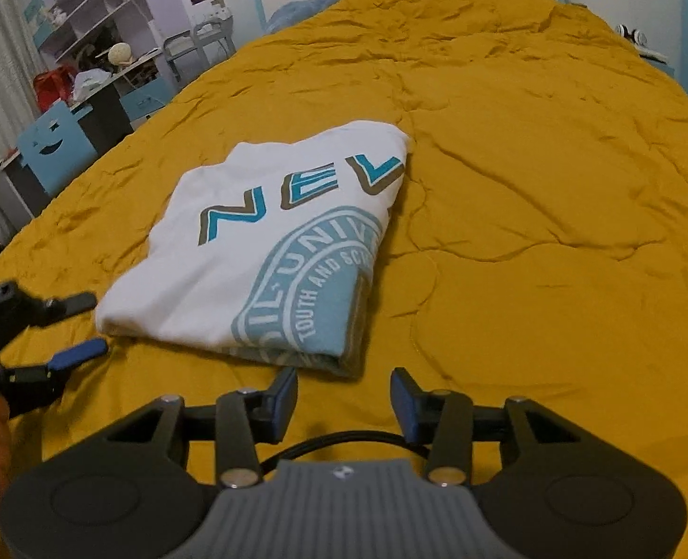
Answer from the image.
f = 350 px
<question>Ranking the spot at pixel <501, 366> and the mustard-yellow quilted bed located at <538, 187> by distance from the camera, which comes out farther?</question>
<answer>The mustard-yellow quilted bed located at <538, 187></answer>
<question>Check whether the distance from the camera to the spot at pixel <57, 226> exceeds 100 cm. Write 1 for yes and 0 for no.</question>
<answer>0</answer>
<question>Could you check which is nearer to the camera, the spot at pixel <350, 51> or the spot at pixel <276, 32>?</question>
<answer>The spot at pixel <350, 51></answer>
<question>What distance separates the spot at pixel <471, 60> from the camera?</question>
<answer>Approx. 62.2 cm</answer>
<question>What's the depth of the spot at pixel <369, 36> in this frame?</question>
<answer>Approx. 96.6 cm</answer>
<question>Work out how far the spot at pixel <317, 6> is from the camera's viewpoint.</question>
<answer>Approx. 109.5 cm</answer>
